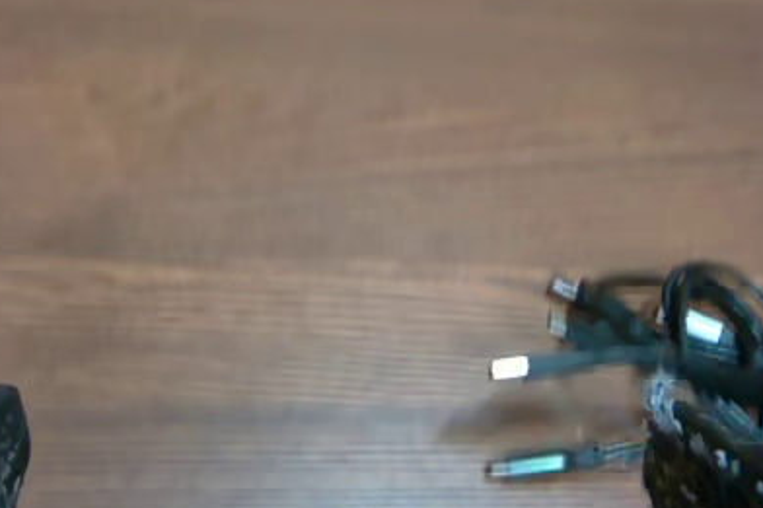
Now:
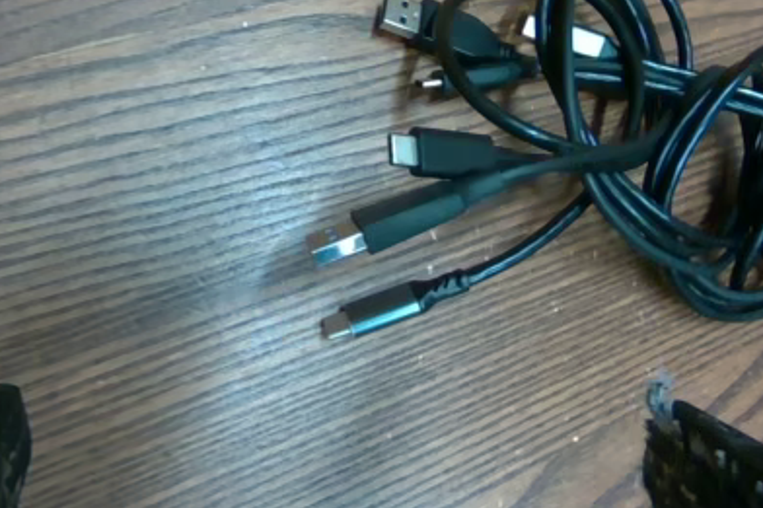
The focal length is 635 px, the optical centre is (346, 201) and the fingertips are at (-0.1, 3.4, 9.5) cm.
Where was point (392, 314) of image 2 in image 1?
[542, 462]
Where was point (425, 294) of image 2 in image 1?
[571, 458]
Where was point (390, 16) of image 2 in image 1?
[556, 287]
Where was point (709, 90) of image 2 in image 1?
out of view
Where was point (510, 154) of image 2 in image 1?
[633, 346]
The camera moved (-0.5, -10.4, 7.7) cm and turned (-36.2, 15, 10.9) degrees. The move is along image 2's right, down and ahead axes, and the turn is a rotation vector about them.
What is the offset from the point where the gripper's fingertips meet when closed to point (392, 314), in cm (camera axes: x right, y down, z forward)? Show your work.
In image 1: (542, 462)
Lens distortion: small
With the camera's turn undone = (542, 462) rotated by (36.2, -15, -10.9) degrees = (366, 19)
Shift in y = 19 − 314 = -295 px
Pixels from centre = 19 − 201 = -182 px
Depth = (focal length × move down − pixels from centre × move ahead) / shift = (635 × (-10.4) − (-182) × 7.7) / (-295) = (-6604 − (-1401.4)) / (-295) = -5202.6 / (-295) = 17.6 cm
Right of the camera = (x − centre x) × depth / focal length = (392 − 346) × 17.6 / 635 = 1.3 cm
Down from the camera = (y − centre y) × depth / focal length = (314 − 201) × 17.6 / 635 = 3.1 cm
From the fingertips = (right, down, depth) − fingertips = (1.3, 3.1, 17.6) − (-0.1, 3.4, 9.5) = (1.4, -0.3, 8.1) cm
If I closed now, would that point be between the fingertips? no
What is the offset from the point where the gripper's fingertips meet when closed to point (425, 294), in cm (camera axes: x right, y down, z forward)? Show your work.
In image 1: (571, 458)
Lens distortion: small
With the camera's turn undone = (571, 458) rotated by (36.2, -15, -10.9) degrees = (391, 10)
Shift in y = 10 − 294 = -284 px
Pixels from centre = 10 − 201 = -191 px
Depth = (focal length × move down − pixels from centre × move ahead) / shift = (635 × (-10.4) − (-191) × 7.7) / (-284) = (-6604 − (-1470.7)) / (-284) = -5133.3 / (-284) = 18.1 cm
Right of the camera = (x − centre x) × depth / focal length = (425 − 346) × 18.1 / 635 = 2.3 cm
Down from the camera = (y − centre y) × depth / focal length = (294 − 201) × 18.1 / 635 = 2.7 cm
From the fingertips = (right, down, depth) − fingertips = (2.3, 2.7, 18.1) − (-0.1, 3.4, 9.5) = (2.4, -0.7, 8.6) cm
If I closed now, would that point be between the fingertips? no
